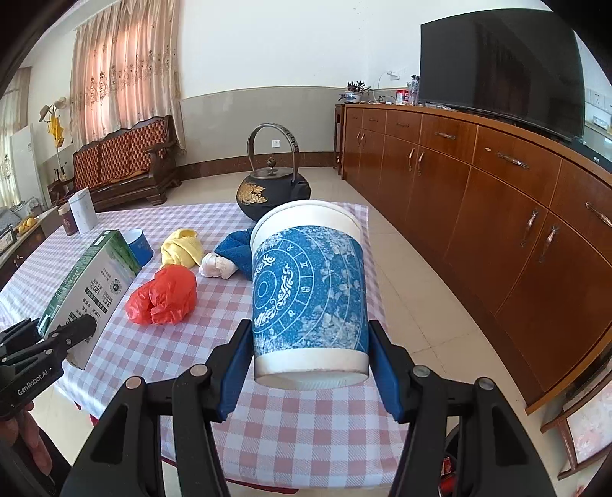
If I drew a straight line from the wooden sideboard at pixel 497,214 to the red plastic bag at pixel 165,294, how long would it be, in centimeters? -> 94.6 cm
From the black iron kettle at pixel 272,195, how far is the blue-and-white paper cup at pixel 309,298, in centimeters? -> 33.5 cm
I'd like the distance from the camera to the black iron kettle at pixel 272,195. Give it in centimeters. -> 39.7 cm
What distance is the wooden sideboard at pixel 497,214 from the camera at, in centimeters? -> 62.2 cm
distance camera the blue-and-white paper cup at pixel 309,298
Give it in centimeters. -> 9.6 cm
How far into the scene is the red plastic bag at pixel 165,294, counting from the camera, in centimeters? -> 22.8 cm
